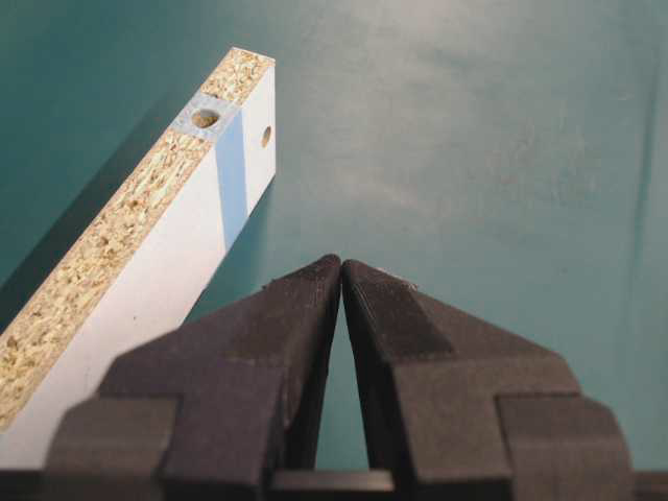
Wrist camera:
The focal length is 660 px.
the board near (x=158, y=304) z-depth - 17.7 centimetres
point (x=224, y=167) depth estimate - 19.4 centimetres
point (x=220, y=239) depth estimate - 21.1 centimetres
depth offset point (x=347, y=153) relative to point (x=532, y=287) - 3.4 centimetres
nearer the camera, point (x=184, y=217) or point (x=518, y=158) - point (x=184, y=217)
